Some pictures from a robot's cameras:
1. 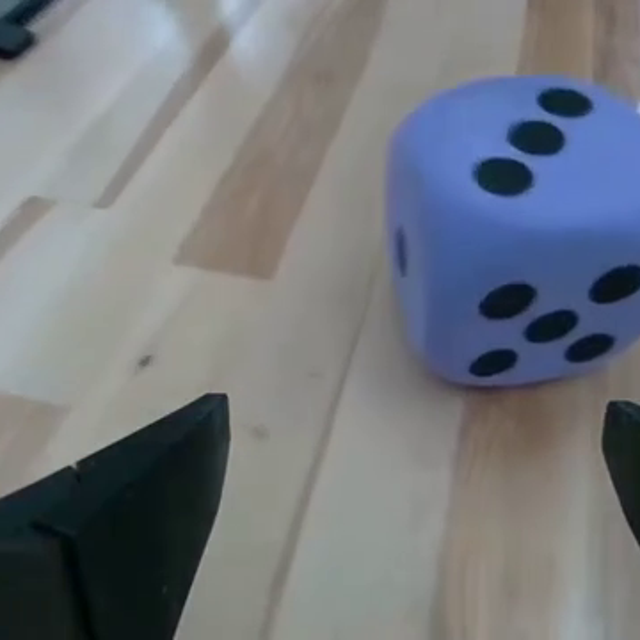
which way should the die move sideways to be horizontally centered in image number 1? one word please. left
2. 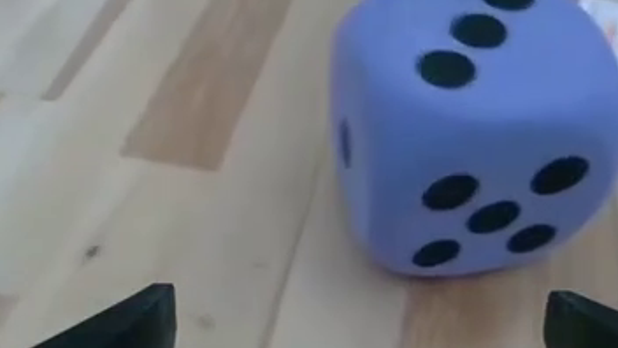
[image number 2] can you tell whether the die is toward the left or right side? right
